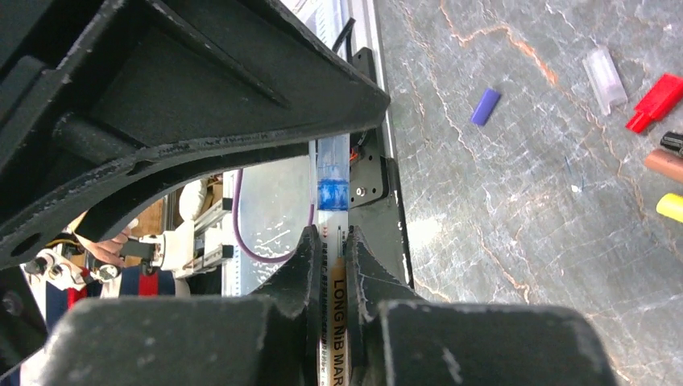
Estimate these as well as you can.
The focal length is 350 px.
How far into the scene is point (49,277), counting from the camera, in meters? Just the number.
0.774
Looking at this photo, what's the depth of point (229,62), in meters? Just the number.
0.100
Guess how far point (579,173) is from the lens. Give it in meters. Just the number.
0.237
So how far is point (465,137) from point (40,227), in meters? Just the number.
0.303
What distance is point (463,138) from the camera at, in meters? Just the number.
0.317
what is distance of point (465,137) to the camera
Give it in meters. Just the number.
0.315
